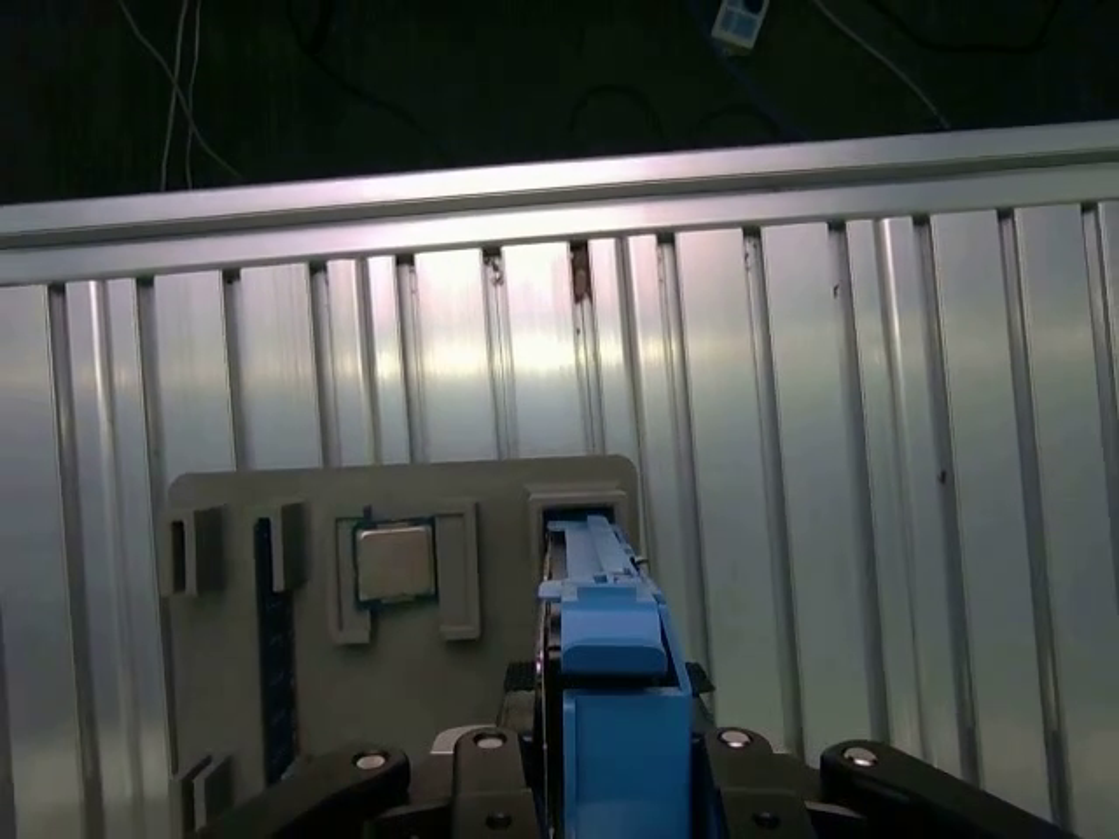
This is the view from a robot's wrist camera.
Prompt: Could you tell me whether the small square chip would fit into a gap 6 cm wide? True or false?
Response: true

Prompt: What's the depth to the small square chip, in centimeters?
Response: 29.7 cm from the camera.

